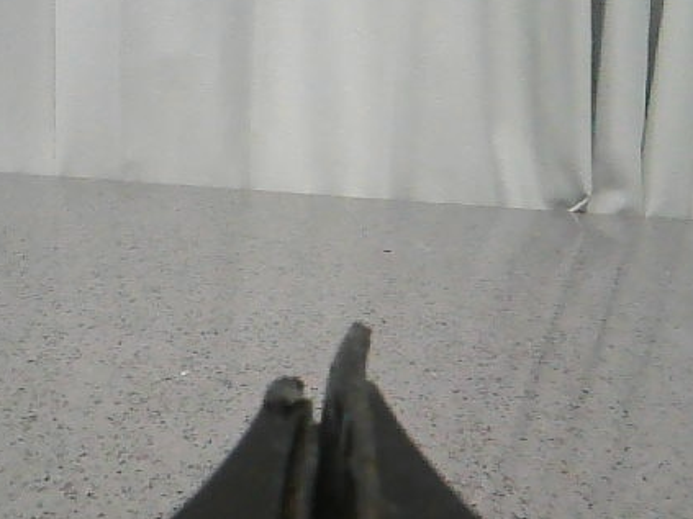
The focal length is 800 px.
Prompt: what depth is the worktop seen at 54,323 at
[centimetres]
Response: roughly 43.5 cm

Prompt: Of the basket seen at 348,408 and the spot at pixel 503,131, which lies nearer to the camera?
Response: not in the image

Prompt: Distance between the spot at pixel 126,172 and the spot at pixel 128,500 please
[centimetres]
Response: roughly 53.3 cm

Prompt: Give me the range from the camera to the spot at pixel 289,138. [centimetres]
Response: roughly 77.7 cm

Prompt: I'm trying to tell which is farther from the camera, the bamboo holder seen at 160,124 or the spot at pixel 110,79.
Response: not in this picture

